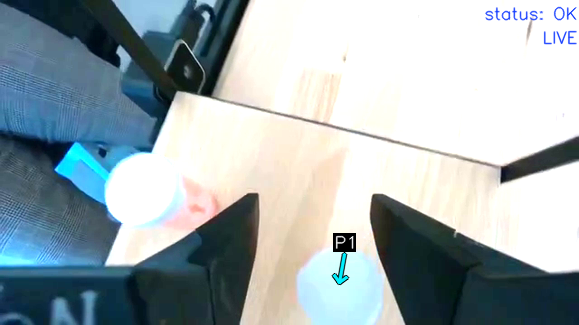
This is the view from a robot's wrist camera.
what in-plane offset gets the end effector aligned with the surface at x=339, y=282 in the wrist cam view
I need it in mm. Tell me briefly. Go 5 millimeters to the right and 10 millimeters down.
